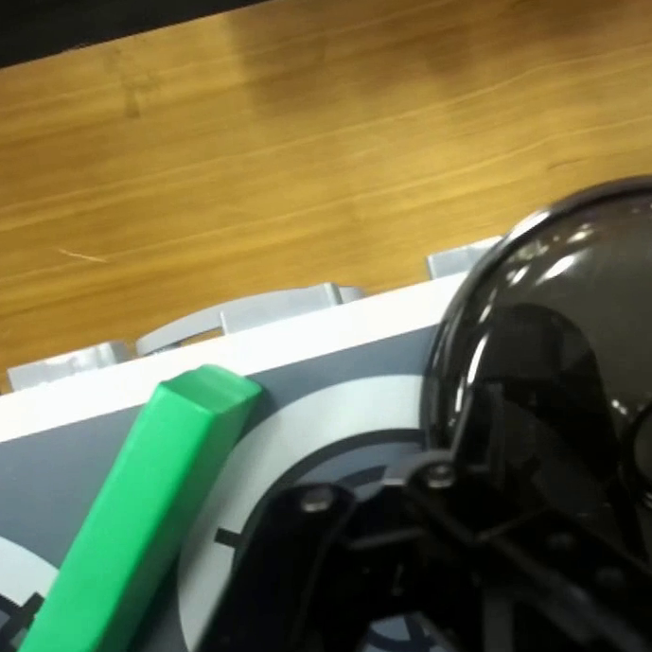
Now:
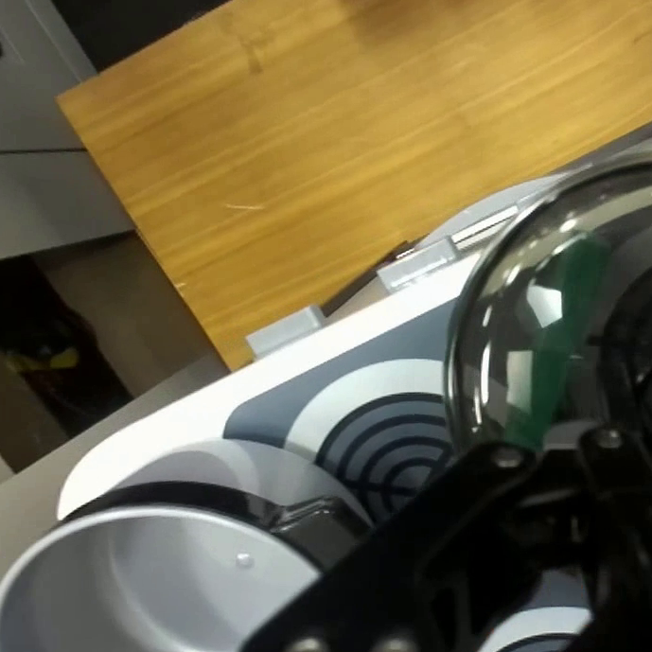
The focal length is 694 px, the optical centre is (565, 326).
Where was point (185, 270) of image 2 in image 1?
out of view
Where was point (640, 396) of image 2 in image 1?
moved
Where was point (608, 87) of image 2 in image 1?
[515, 208]
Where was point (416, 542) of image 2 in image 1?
on the gripper
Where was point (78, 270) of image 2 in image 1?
out of view
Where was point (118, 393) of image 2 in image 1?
out of view
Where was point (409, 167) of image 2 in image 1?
[281, 249]
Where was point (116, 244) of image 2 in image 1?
out of view
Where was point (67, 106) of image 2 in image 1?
out of view
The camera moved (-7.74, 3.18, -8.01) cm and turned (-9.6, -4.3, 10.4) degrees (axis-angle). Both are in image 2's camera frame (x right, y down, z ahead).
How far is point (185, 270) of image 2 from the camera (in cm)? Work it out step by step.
In image 1: out of view, so can't triangulate
Estimated depth ≈ 80.6 cm
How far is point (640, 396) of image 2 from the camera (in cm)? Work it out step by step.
In image 1: it moved, so can't triangulate
Estimated depth ≈ 17.0 cm
